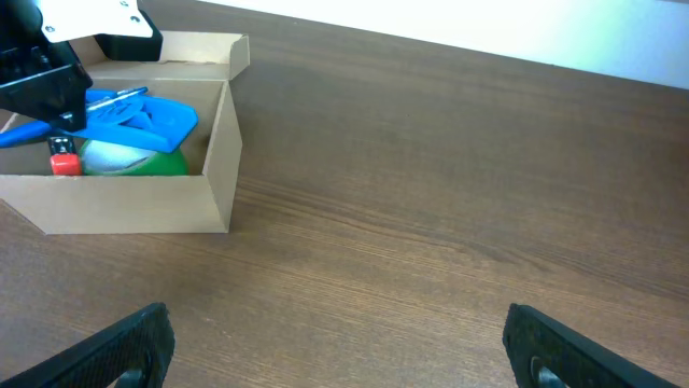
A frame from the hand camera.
**Should someone who says the green tape roll seen at (111,160) appears right of the gripper in the wrist camera view be corrected?**
yes

**Quick one, camera's view: which side of the green tape roll seen at (111,160) is farther from the gripper, left or right?**
left

